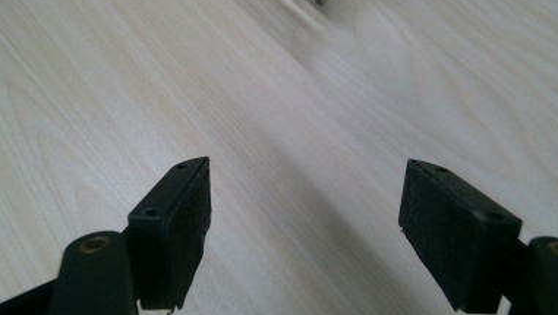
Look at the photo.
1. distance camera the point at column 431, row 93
0.167 m.
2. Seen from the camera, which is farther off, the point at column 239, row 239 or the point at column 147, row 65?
The point at column 147, row 65.
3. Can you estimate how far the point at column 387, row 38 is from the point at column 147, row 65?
0.138 m.
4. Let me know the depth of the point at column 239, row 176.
0.165 m.
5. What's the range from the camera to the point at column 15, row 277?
0.163 m.
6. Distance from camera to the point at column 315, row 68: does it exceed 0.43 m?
No.
